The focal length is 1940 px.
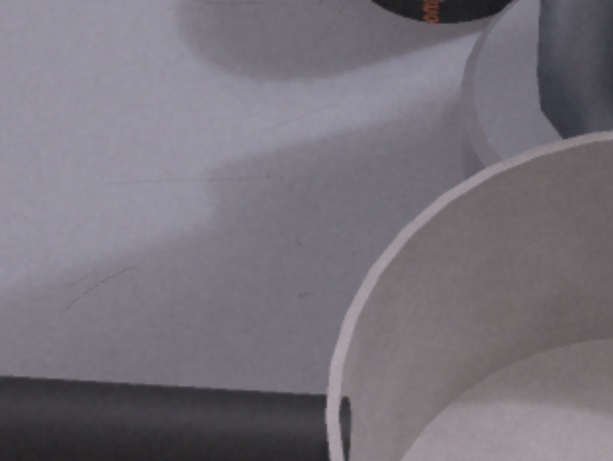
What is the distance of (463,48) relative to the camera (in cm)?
65.7

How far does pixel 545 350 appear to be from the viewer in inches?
22.71

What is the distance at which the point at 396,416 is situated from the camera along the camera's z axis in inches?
21.26

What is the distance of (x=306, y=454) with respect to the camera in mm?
461

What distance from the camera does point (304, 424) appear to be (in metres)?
0.461

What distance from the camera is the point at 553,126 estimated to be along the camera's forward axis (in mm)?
589

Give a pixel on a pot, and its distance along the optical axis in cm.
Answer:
(568, 448), 55.7 cm
